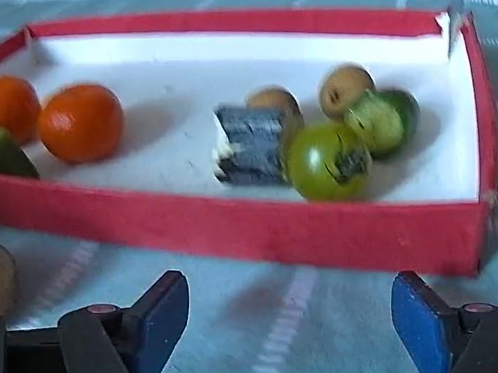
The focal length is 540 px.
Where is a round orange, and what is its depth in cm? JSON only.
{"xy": [83, 119], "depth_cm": 24.2}
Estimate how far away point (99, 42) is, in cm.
36.2
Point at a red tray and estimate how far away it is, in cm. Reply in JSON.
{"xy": [171, 67], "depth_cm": 34.2}
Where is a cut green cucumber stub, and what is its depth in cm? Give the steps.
Location: (385, 115)
Endpoints: (365, 93), (406, 143)
Apparent size = √((406 - 365)² + (143 - 93)²) = 65 px
True size ≈ 2.9 cm
Distance from the camera = focal length × true size / apparent size = 540 × 2.9 / 65 = 24.1 cm
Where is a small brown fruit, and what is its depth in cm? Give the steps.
Location: (349, 80)
Endpoints: (320, 107), (364, 70)
Apparent size = √((364 - 320)² + (107 - 70)²) = 57 px
True size ≈ 2.9 cm
Distance from the camera = focal length × true size / apparent size = 540 × 2.9 / 57 = 27.5 cm
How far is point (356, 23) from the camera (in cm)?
32.5
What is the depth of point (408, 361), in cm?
15.3
